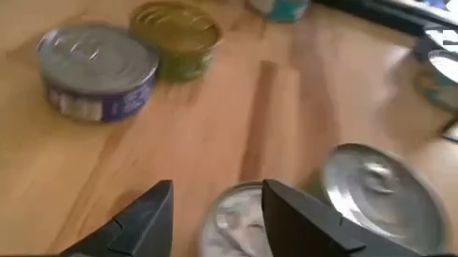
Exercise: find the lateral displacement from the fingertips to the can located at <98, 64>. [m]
left: 0.081 m
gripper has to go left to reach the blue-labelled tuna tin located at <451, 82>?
no
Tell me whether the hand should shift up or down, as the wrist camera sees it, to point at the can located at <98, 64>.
up
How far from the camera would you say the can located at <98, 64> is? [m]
roughly 0.224 m
